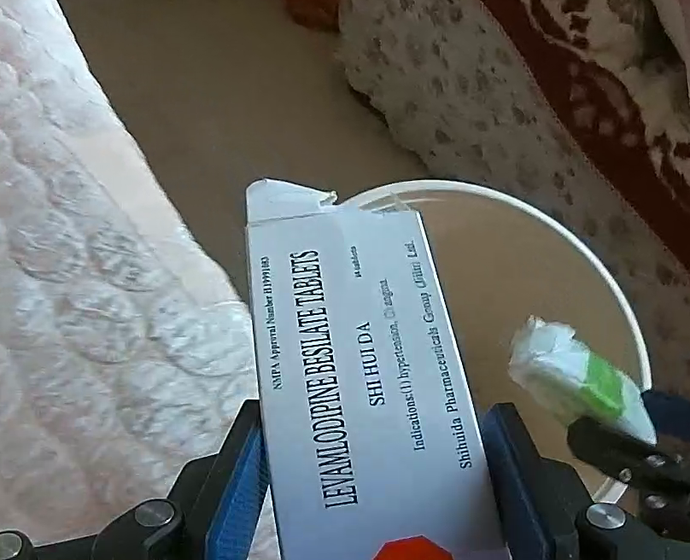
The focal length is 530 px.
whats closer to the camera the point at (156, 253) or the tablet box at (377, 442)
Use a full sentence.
When the point at (156, 253) and the tablet box at (377, 442) are compared by distance to the camera, the closer is the tablet box at (377, 442).
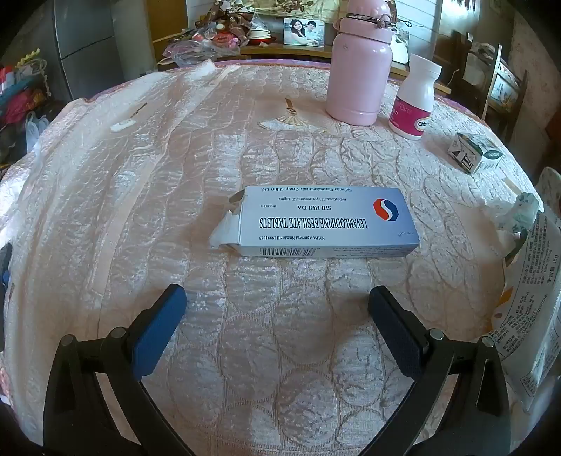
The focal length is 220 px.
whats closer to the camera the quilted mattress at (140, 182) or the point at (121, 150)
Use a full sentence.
When the quilted mattress at (140, 182) and the point at (121, 150) are compared by distance to the camera, the closer is the quilted mattress at (140, 182).
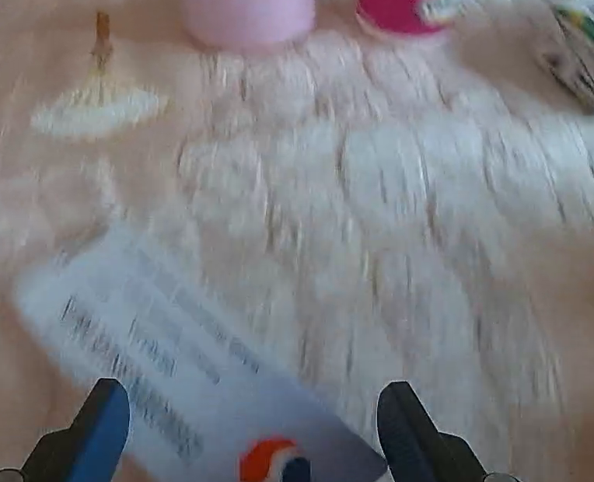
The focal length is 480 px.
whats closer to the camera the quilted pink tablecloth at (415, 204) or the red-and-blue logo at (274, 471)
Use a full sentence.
When the quilted pink tablecloth at (415, 204) and the red-and-blue logo at (274, 471) are compared by distance to the camera, the closer is the red-and-blue logo.
